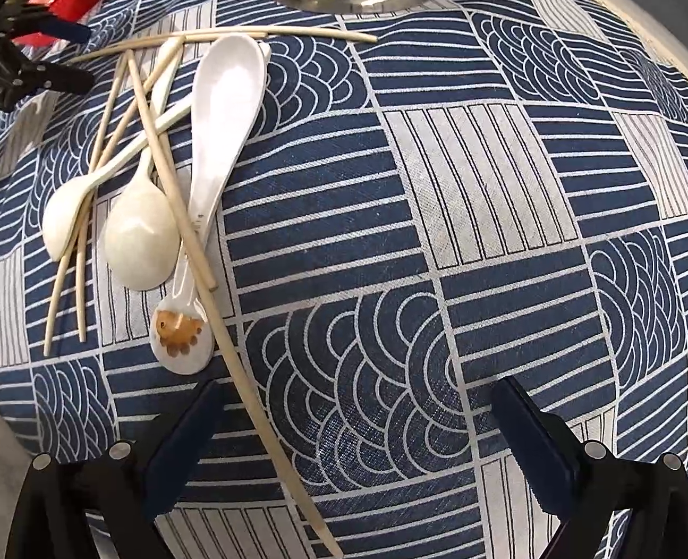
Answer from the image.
### need distance the glossy white ceramic spoon at 225,96 to the long chopstick at 263,425
Roughly is fine.
roughly 136 mm

### Estimate the distance that separates the spot at 520,398 and the spot at 478,57. Roughly is fine.
roughly 165 mm

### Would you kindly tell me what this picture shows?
It shows a robot gripper's view of spoons and wooden chopsticks heaped together on a patterned cloth.

### which is deeper the long chopstick at 263,425 or the spot at 478,57
the spot at 478,57

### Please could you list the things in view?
There are spoons, wooden chopsticks, a patterned cloth, dark gripper fingers, another dark mechanical part, a red item and part of a metallic object.

### Relative to the camera, is the spot at 520,398 farther off than the glossy white ceramic spoon at 225,96? Yes or no?
no

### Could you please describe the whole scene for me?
A pile of pale spoons and thin wooden chopsticks lies on the left side of a navy and off-white patchwork-patterned cloth. Dark gripper fingers reach in from the bottom of the view, and another dark mechanical part and something red show at the top left. The rim of a metallic object is just visible at the top edge.

